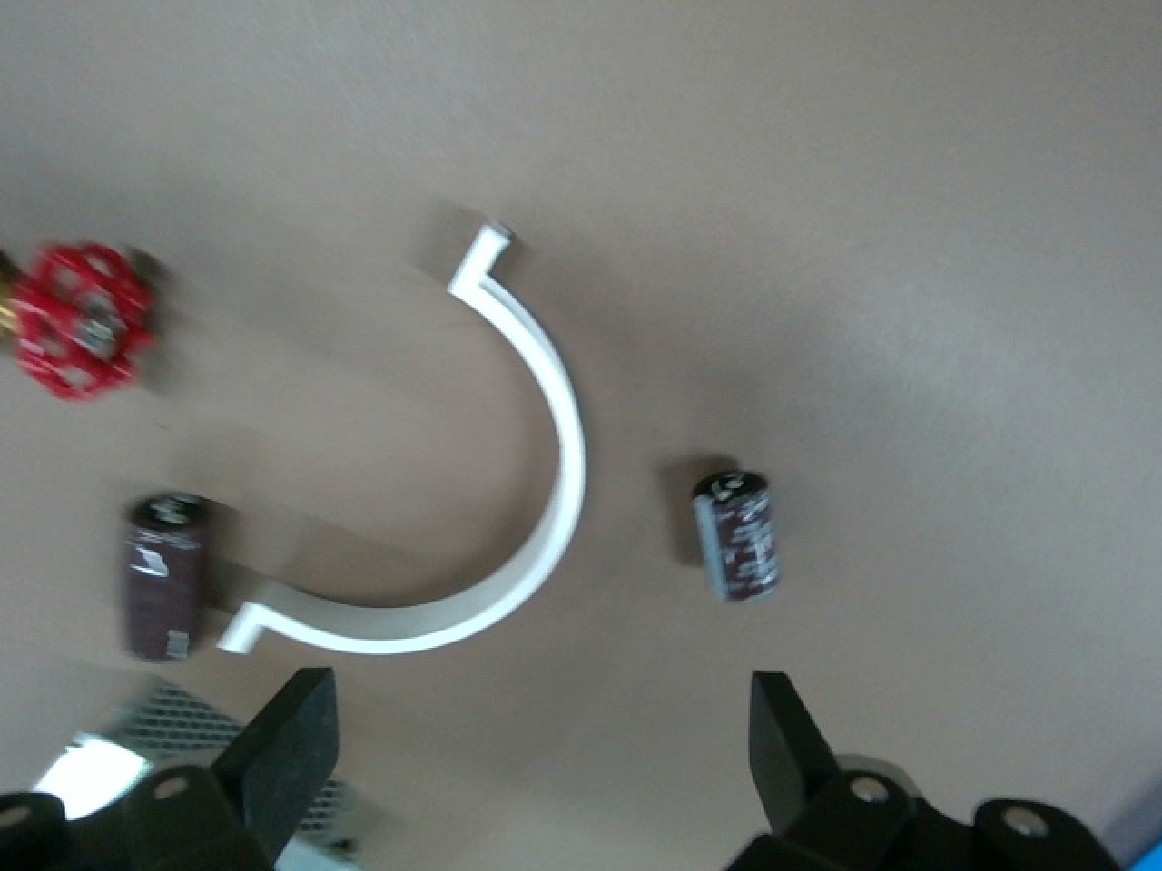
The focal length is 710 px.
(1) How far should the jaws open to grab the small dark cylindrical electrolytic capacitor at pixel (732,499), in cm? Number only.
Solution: 2.8
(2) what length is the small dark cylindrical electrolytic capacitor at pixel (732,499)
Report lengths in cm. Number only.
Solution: 5.2
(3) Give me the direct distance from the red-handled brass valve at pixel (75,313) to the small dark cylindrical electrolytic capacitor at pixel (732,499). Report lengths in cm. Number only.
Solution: 23.0
